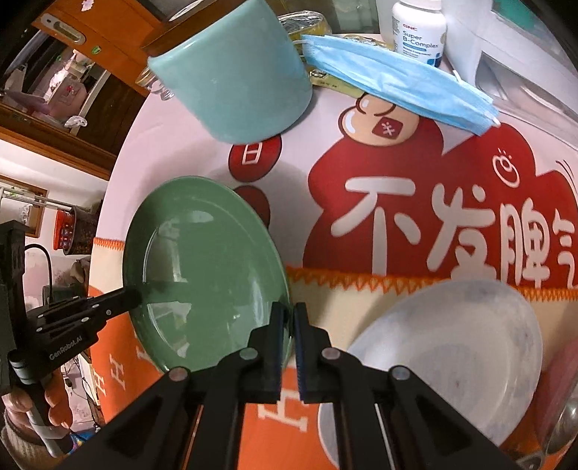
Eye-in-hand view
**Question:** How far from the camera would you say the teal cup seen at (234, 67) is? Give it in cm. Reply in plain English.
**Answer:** The teal cup seen at (234, 67) sits about 12.0 cm away.

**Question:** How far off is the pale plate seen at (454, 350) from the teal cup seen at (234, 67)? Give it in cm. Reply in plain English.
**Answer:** About 25.3 cm, straight-line.

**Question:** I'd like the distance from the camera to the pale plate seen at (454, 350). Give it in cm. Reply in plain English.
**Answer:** 11.9 cm, roughly.

